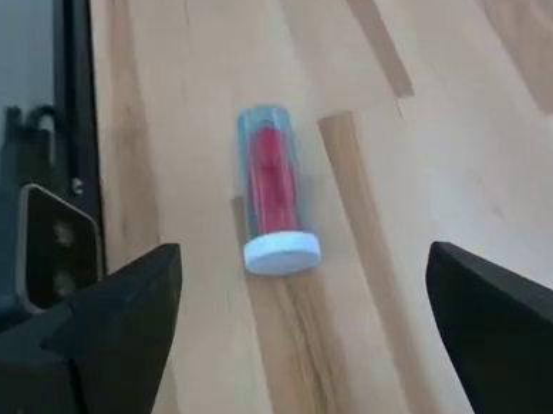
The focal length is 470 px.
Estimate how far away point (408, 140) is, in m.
0.191
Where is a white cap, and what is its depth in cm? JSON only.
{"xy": [280, 252], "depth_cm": 15.6}
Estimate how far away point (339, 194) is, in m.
0.187
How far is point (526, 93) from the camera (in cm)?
19.1
